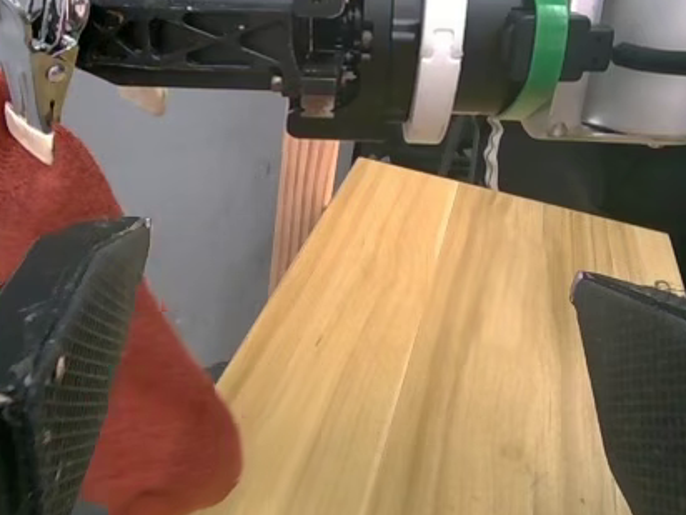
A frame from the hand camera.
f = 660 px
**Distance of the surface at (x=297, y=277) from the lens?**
About 0.502 m from the camera.

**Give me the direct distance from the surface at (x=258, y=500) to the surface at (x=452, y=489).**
Around 0.116 m, point to point.

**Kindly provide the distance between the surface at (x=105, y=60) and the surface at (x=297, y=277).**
About 0.340 m apart.

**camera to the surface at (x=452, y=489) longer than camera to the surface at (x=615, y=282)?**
yes

